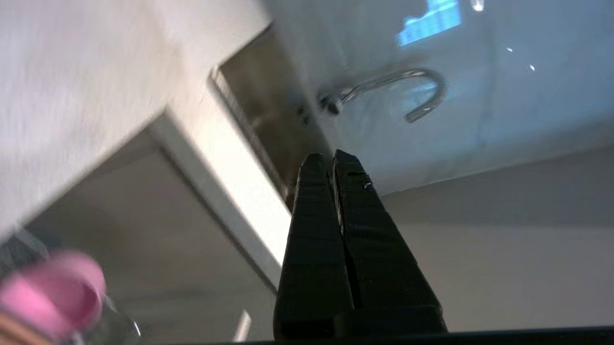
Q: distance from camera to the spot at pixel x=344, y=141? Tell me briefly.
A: Estimated at 37 in.
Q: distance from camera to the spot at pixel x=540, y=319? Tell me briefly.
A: Estimated at 23 in.
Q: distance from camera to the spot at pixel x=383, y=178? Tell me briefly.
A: Estimated at 39 in.
